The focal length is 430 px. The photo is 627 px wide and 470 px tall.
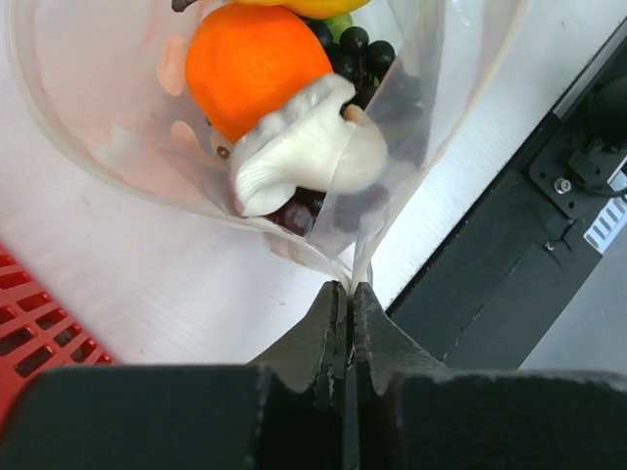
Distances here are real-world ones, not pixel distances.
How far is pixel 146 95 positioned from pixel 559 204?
0.34m

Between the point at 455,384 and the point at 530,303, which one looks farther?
the point at 530,303

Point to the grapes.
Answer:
[366,49]

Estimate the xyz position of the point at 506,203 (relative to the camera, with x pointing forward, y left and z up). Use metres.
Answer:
(0.357, -0.168, 0.028)

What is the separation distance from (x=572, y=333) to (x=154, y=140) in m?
0.39

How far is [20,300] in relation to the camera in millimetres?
270

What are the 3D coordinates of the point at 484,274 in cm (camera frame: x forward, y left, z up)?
(35.9, -15.0, -3.5)

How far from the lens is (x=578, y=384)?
31mm

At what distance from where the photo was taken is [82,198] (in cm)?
31.2

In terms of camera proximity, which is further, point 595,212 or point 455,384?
point 595,212

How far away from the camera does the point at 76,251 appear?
1.029 feet

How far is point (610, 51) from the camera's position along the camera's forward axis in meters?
0.36

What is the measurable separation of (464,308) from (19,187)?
0.35 meters

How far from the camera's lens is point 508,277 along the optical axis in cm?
36.1

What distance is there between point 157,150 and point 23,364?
0.15m

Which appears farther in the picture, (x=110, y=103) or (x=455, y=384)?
(x=110, y=103)

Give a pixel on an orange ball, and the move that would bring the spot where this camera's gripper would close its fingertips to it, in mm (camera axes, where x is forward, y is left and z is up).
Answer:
[249,53], offset (69, 45, 111)

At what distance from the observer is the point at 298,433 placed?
51mm

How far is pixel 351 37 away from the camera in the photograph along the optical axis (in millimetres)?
274
